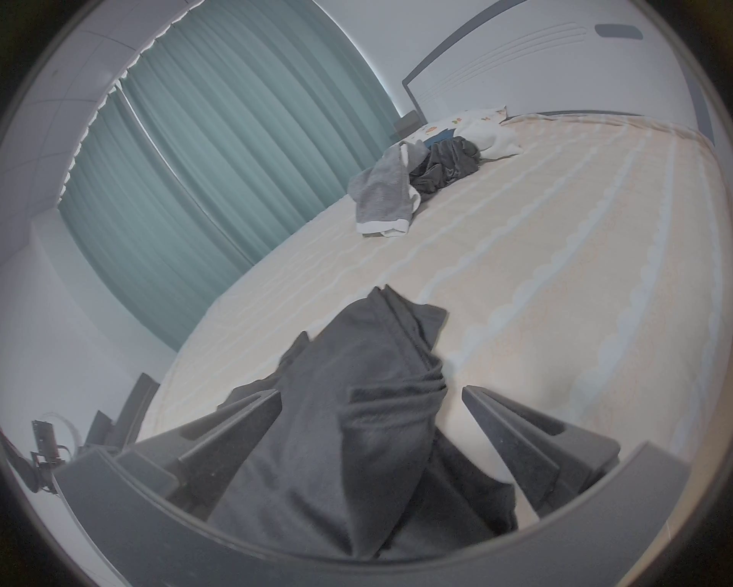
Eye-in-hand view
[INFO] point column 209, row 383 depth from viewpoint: 340 millimeters
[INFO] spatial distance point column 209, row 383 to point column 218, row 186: 1540 millimeters
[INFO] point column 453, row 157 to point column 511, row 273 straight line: 340 millimeters
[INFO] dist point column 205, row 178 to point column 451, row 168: 1716 millimeters
